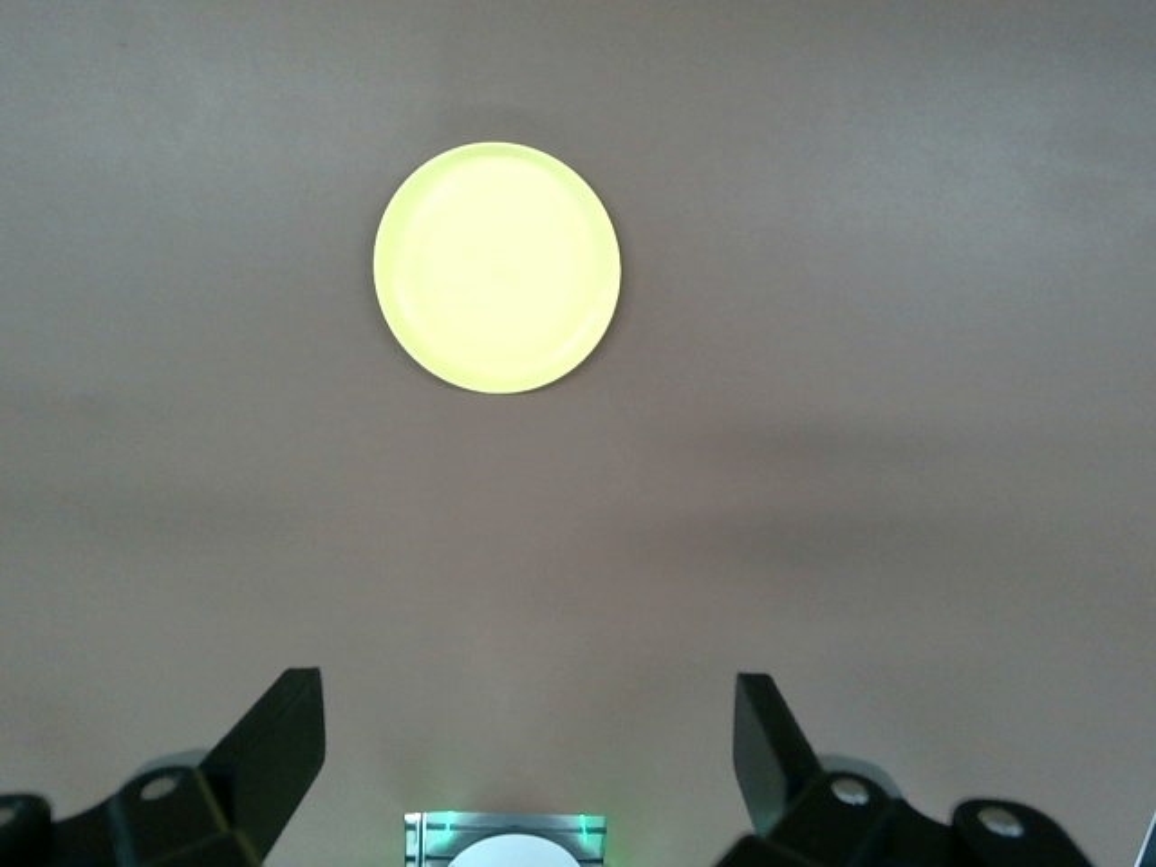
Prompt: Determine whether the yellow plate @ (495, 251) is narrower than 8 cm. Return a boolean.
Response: False

